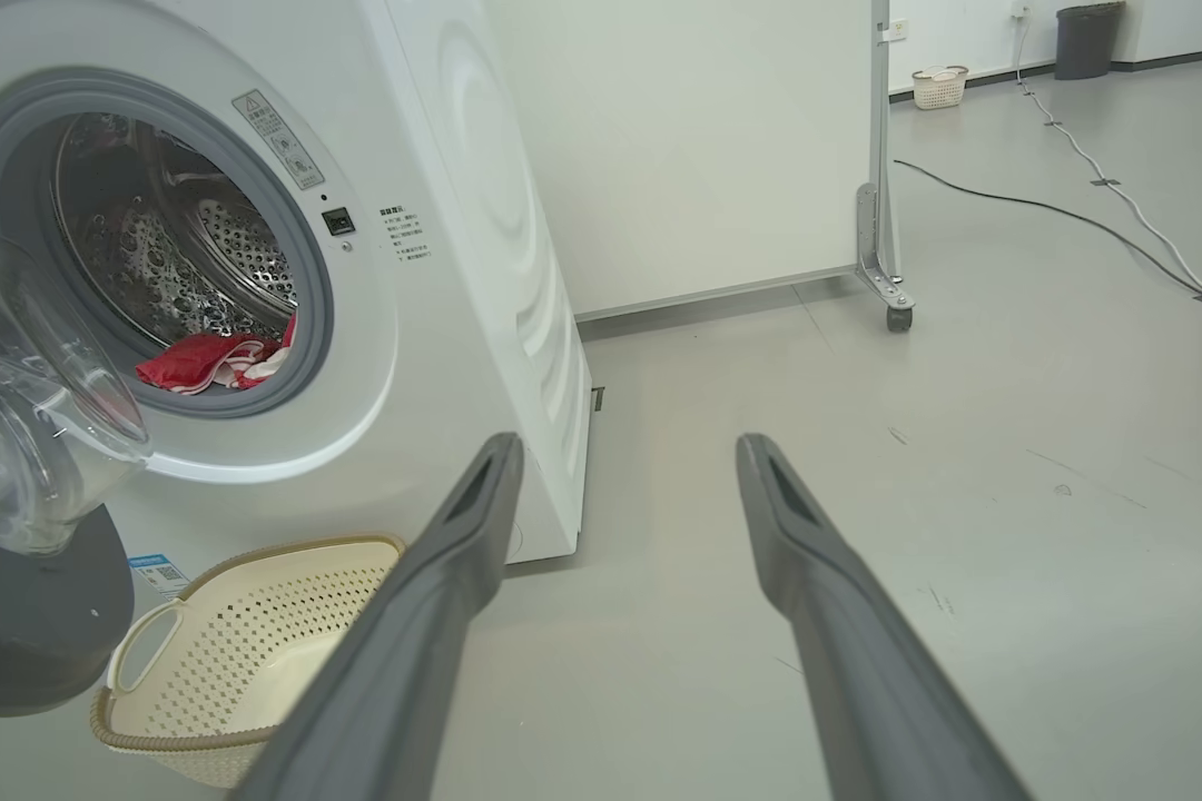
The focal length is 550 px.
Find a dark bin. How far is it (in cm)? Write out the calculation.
Pixel: (1075, 31)
Opposite edges: (1057, 40), (1115, 41)
Apparent span = sqrt((1115 - 1057)^2 + (41 - 40)^2) = 58 px
Real span: about 22.4 cm
Depth = focal length * real span / apparent span = 550 * 22.4 / 58 = 212.4 cm
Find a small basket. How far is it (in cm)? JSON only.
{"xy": [942, 79], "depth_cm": 221.0}
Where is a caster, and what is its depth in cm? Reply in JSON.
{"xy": [897, 315], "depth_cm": 93.7}
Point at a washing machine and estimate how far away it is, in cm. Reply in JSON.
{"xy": [244, 159], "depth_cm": 41.3}
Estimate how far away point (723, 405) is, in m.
0.886
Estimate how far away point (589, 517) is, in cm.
73.5
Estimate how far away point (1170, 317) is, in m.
0.825
